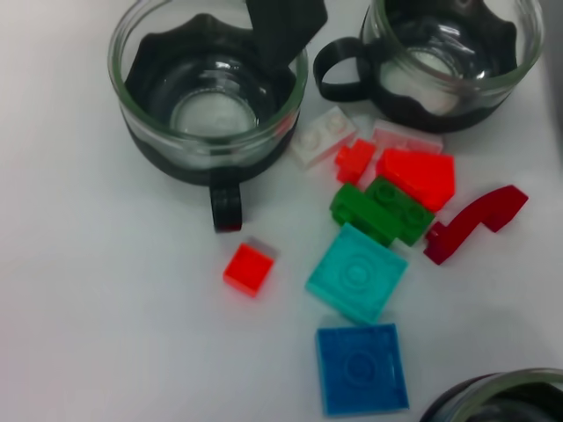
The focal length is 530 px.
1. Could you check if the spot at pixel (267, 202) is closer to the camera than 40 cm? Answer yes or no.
yes
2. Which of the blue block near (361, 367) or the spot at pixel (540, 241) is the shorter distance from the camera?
the blue block near (361, 367)
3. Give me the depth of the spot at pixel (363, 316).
21.0 cm
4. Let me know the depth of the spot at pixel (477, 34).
25.2 cm
